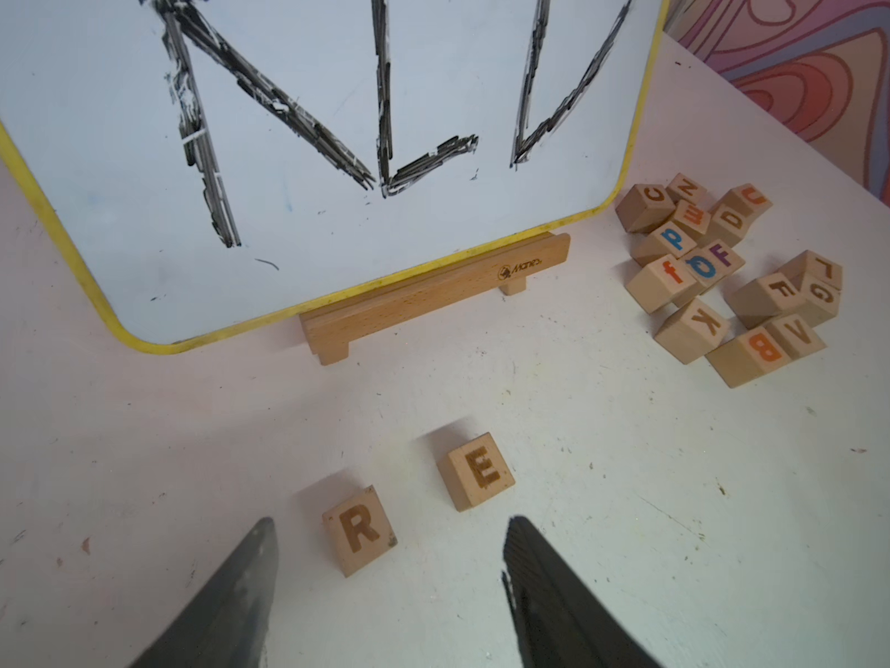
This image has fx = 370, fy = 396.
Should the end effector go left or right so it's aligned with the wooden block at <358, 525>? Hmm, left.
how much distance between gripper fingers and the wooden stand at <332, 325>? approx 128mm
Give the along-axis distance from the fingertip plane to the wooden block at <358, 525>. 63mm in the pointing direction.
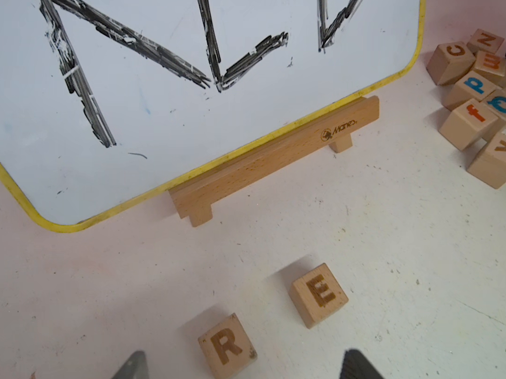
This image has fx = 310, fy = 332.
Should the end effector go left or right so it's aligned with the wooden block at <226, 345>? Hmm, left.
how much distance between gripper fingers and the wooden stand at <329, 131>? approx 201mm
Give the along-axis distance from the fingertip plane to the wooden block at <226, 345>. 78mm in the pointing direction.
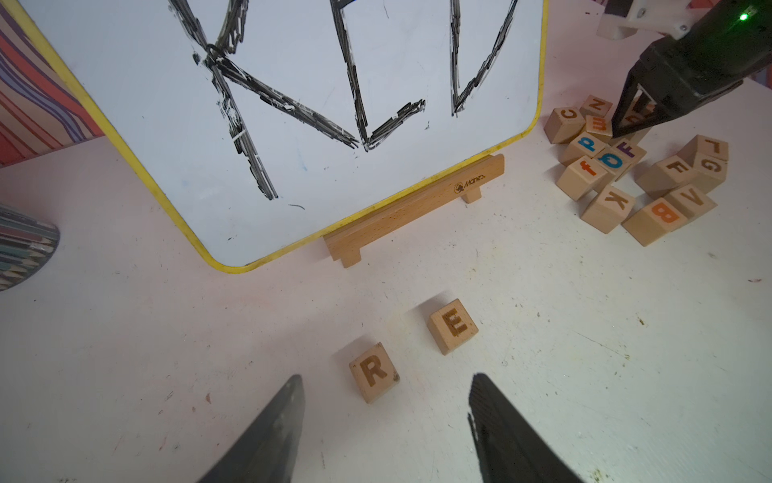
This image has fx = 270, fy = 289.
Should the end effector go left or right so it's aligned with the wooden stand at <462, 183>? Hmm, right.
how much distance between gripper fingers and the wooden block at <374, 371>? approx 117mm
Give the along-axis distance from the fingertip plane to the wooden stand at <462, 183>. 187mm in the pointing direction.
